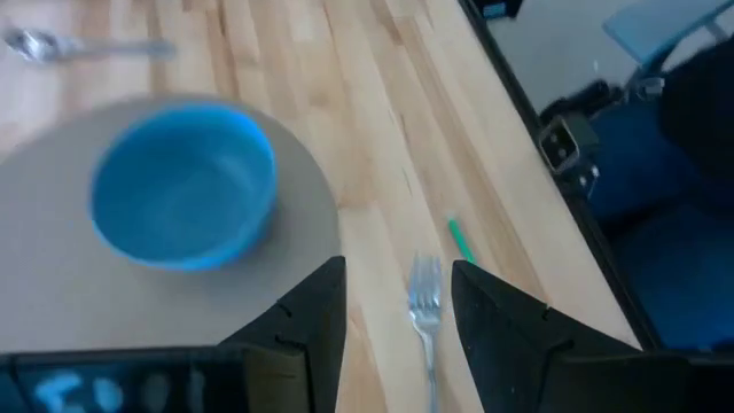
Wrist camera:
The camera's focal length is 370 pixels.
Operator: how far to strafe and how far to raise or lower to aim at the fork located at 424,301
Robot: Translate 3.9cm right and 13.8cm down.
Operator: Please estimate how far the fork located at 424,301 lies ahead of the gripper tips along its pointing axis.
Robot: About 19.3cm.
